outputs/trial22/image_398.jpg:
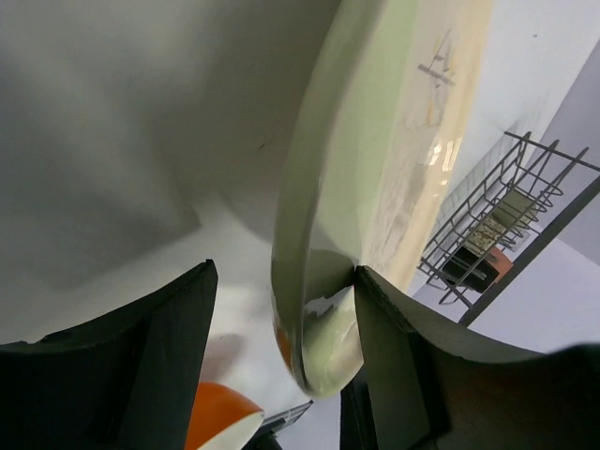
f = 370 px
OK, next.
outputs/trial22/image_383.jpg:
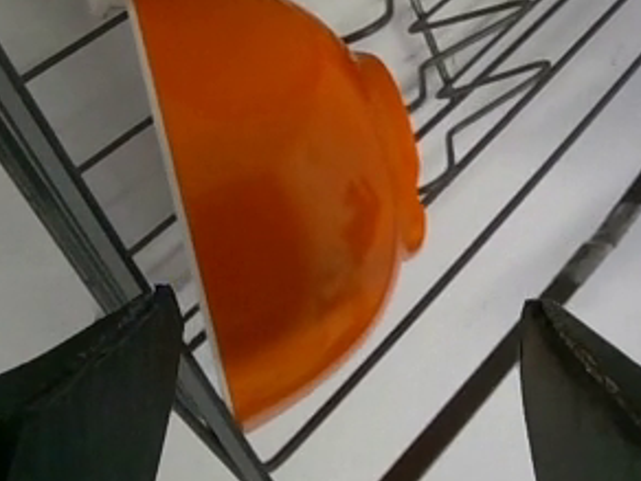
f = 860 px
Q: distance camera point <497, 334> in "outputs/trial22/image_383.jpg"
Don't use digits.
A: forty-four centimetres
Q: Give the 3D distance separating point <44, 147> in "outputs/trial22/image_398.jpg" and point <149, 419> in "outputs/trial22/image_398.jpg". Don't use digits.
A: seven centimetres
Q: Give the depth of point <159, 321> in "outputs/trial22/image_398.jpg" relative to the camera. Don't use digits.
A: nine centimetres
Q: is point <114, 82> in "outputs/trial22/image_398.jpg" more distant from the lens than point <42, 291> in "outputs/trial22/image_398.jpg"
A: no
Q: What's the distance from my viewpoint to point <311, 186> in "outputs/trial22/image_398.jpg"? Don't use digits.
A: ten centimetres
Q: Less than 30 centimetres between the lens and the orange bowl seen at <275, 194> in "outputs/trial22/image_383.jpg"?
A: yes
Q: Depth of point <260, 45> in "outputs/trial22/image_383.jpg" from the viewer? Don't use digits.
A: eighteen centimetres
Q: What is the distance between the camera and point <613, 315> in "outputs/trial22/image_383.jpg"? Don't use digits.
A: fifty-two centimetres
